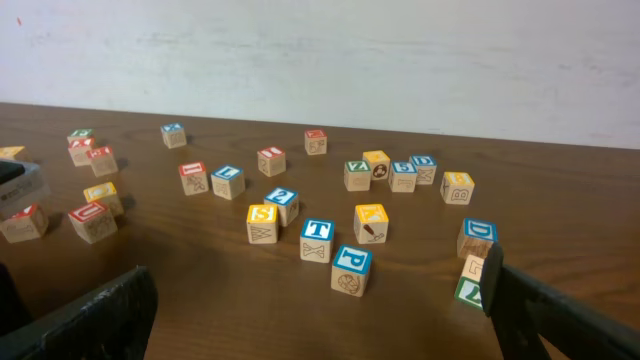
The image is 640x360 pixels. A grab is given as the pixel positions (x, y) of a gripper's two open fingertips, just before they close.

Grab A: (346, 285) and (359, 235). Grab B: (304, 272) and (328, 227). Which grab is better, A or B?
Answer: B

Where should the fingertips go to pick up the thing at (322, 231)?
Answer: [[292, 244], [343, 252]]

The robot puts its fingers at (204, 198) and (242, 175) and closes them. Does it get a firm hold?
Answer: Yes

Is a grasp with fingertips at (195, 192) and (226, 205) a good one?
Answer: No

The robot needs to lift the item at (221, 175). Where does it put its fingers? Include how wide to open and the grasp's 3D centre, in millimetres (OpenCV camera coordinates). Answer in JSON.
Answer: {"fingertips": [[210, 198], [248, 180]], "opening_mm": 59, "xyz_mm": [-112, 14, 422]}

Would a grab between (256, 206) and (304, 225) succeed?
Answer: Yes

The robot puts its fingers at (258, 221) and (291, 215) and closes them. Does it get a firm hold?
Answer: No

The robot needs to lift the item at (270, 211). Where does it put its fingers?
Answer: [[237, 224], [310, 213]]

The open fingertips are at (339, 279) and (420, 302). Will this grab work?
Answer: No

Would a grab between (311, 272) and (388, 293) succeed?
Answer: Yes

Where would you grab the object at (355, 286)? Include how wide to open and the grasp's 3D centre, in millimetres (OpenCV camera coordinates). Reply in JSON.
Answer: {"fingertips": [[319, 292], [377, 265]], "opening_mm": 66, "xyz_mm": [30, 93, 301]}

